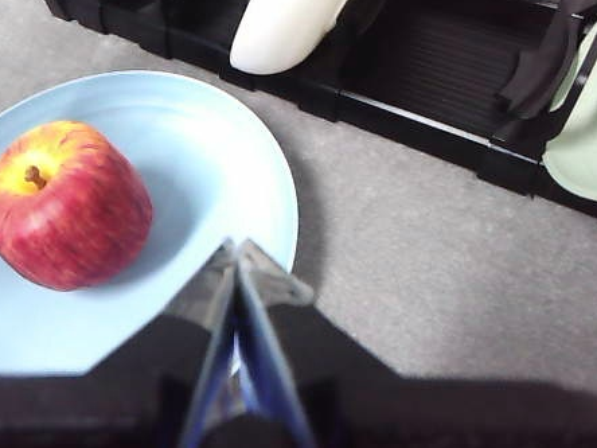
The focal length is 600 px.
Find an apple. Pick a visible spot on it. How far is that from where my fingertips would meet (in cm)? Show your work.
Where the fingertips would meet: pixel (237, 257), depth ≈ 13.4 cm
Apple: pixel (61, 203), depth ≈ 24.3 cm
Ahead = object depth - fingertip depth = 24.3 - 13.4 = 10.9 cm
Right of the fingertips ≈ -7.1 cm
Down from the fingertips ≈ 0.0 cm
Distance = √(ahead² + right² + down²) = √(10.9² + (-7.1)² + 0.0²) = 13.0 cm
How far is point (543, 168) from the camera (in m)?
0.270
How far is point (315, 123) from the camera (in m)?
0.336
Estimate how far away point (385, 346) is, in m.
0.259
